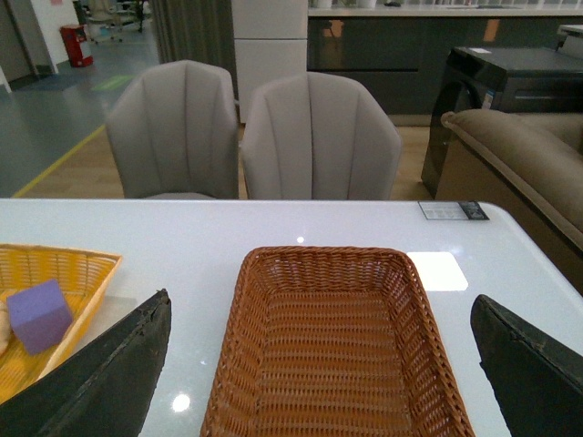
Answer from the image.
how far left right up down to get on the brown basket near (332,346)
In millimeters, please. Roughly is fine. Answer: Move the gripper 46 millimetres right and 310 millimetres down.
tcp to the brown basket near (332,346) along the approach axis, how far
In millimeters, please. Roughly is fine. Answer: 256 millimetres or so.
